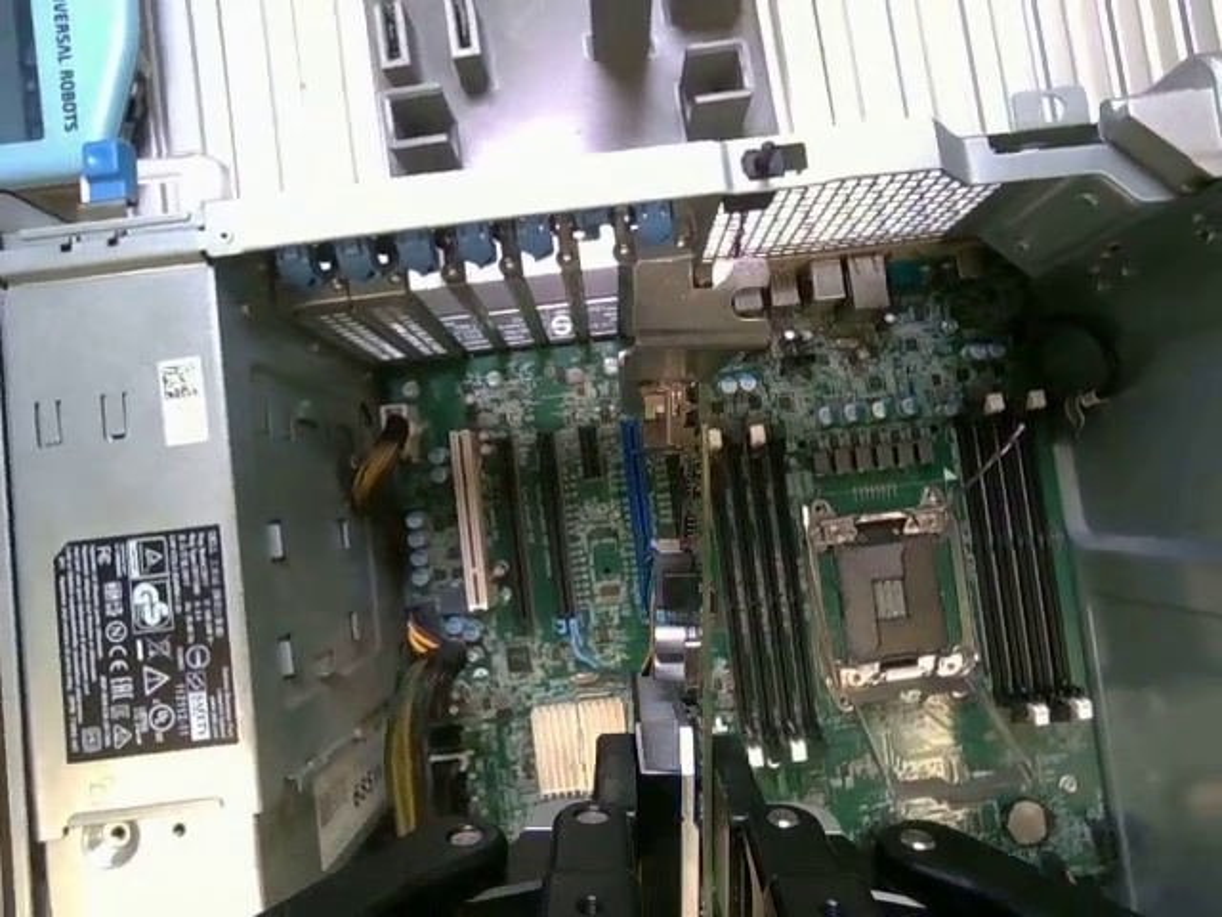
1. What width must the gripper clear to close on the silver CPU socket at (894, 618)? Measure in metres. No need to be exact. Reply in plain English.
Looks like 0.07 m.
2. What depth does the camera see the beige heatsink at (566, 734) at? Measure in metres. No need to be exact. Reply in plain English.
That's 0.35 m.
